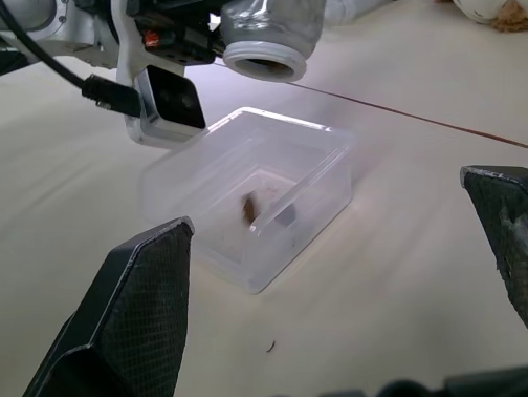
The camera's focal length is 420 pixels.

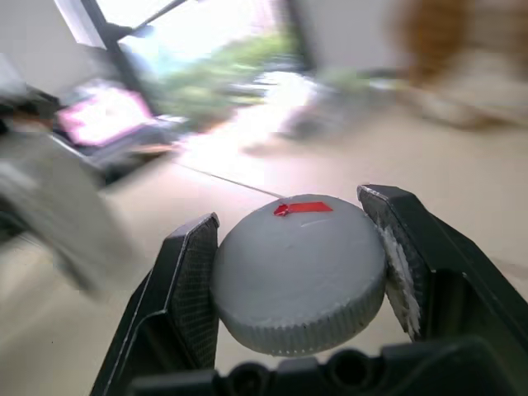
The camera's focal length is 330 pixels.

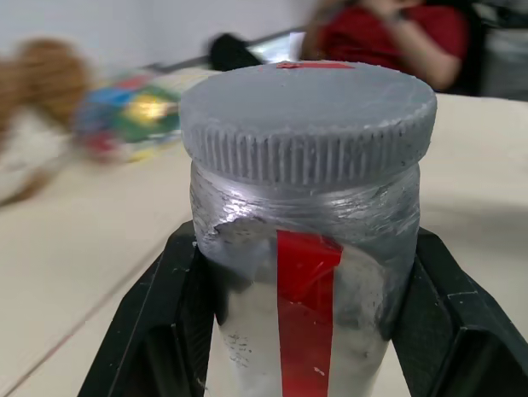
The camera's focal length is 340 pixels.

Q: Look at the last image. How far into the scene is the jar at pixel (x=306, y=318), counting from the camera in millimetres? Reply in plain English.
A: Along the camera's viewing axis, the jar at pixel (x=306, y=318) is 66 millimetres out.
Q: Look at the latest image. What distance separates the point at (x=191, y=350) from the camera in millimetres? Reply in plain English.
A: Seen from the camera, the point at (x=191, y=350) lies at a depth of 65 millimetres.
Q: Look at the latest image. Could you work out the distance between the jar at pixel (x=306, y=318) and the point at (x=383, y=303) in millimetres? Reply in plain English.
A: The jar at pixel (x=306, y=318) and the point at (x=383, y=303) are 16 millimetres apart.
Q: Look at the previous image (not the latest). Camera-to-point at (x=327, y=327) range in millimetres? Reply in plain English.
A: The point at (x=327, y=327) appears at a camera distance of 67 millimetres.
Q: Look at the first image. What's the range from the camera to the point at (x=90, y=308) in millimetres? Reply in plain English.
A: Looking through the camera, the point at (x=90, y=308) is about 67 millimetres away.
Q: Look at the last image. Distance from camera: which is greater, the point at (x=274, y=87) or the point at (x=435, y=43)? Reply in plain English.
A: Given the point at (x=274, y=87) and the point at (x=435, y=43), the farther one from the lens is the point at (x=435, y=43).
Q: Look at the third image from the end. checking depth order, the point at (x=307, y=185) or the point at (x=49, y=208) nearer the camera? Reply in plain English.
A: Measured from the camera, the closer of the point at (x=307, y=185) and the point at (x=49, y=208) is the point at (x=307, y=185).
